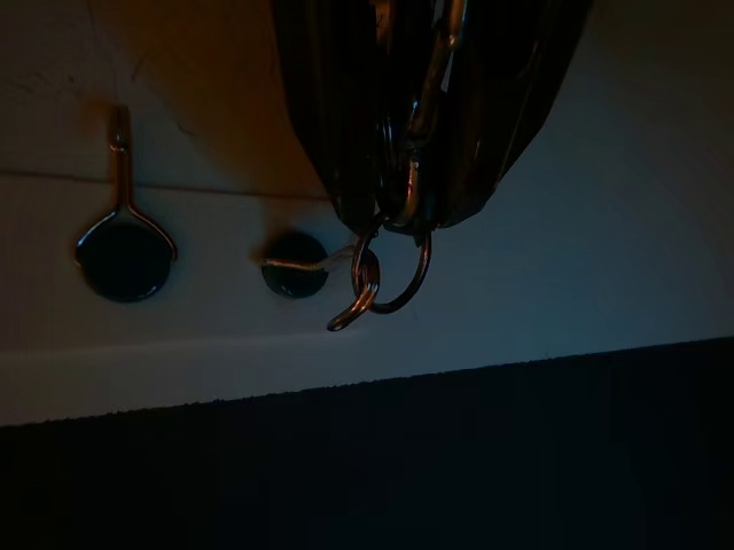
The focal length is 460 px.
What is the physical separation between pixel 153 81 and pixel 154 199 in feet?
0.11

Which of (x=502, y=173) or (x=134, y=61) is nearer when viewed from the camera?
(x=502, y=173)

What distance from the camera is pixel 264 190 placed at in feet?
0.48

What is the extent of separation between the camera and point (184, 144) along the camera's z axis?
0.14 meters

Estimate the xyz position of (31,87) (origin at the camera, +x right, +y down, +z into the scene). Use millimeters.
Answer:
(-88, -51, 118)

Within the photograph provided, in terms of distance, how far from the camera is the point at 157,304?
13.9 centimetres

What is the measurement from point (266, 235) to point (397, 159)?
0.08 meters

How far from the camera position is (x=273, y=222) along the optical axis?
149mm

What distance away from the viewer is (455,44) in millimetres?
67

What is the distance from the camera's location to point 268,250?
15.0 cm

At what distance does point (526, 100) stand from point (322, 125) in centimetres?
3.2

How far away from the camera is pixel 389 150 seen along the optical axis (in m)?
0.08

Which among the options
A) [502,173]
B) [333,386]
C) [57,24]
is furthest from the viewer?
[333,386]

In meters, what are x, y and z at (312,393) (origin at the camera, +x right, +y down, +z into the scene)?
(-0.019, 0.039, 0.160)

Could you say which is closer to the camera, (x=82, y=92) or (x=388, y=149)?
(x=388, y=149)

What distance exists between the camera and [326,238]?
0.16 meters

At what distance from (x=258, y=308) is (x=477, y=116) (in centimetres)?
10.5

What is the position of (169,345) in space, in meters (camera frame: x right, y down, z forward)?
(-0.062, 0.020, 0.142)

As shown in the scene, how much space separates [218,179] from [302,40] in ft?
0.28

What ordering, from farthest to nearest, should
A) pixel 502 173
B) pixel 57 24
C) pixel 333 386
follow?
pixel 333 386 → pixel 57 24 → pixel 502 173

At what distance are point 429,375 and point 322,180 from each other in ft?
0.40

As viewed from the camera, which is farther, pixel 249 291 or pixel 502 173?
pixel 249 291

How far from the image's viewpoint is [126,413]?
136mm
